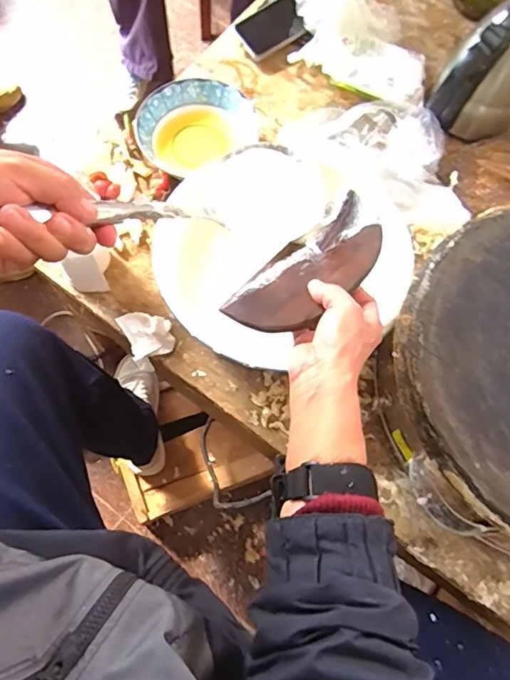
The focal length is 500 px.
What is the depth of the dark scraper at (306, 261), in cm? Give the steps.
Edge pixels: (250, 328), (376, 218)
Physical size ~ 15.3 cm
Apparent size = sqrt((376 - 250)**2 + (328 - 218)**2) = 167 px
Depth = focal length * physical size / apparent size = 500 * 15.3 / 167 = 45.8 cm
